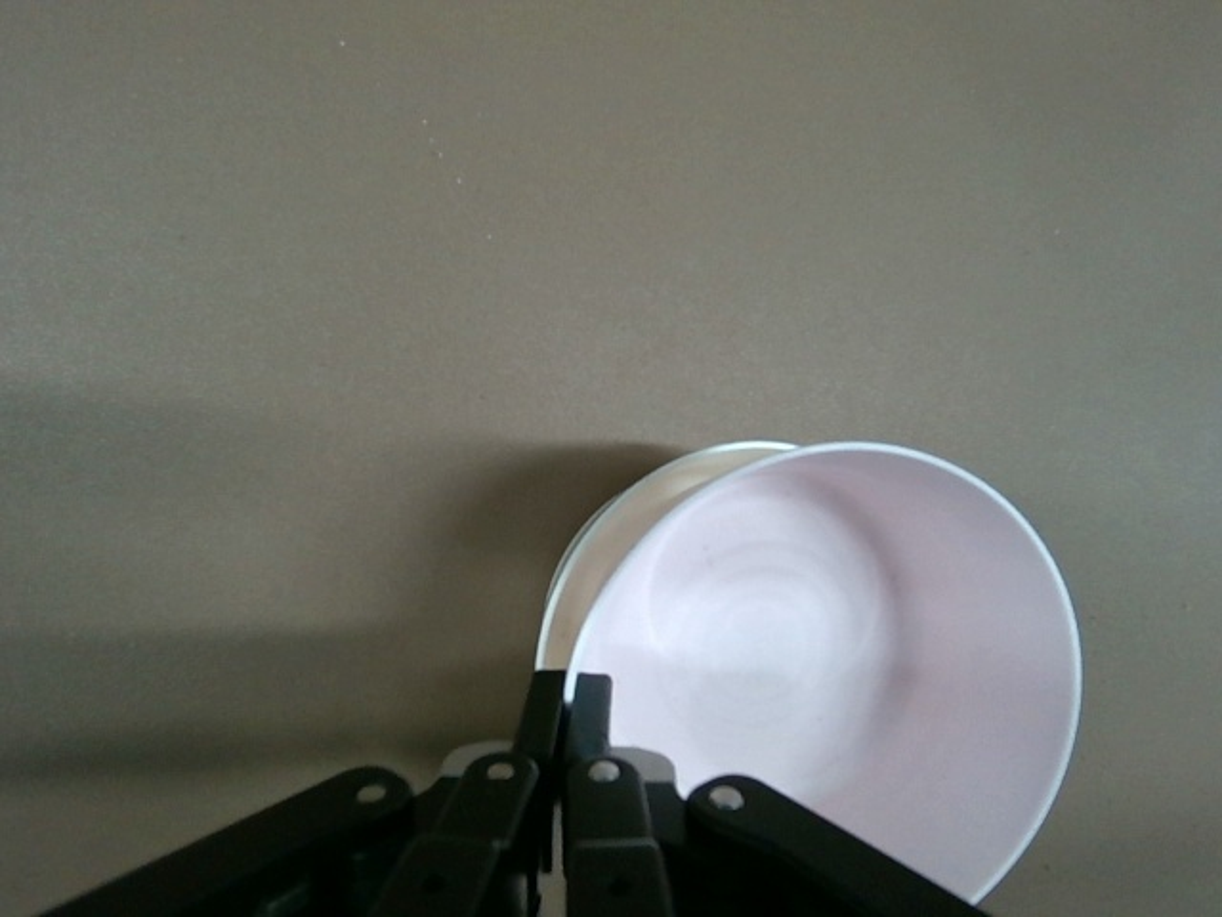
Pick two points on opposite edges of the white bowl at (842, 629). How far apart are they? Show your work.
Actual span ≈ 10.6 cm
Edges: (627, 556), (1076, 725)
Span in pixels = √((1076 − 627)² + (725 − 556)²) = 480 px
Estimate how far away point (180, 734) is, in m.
0.196
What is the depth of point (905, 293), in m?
0.254
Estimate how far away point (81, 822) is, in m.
0.190
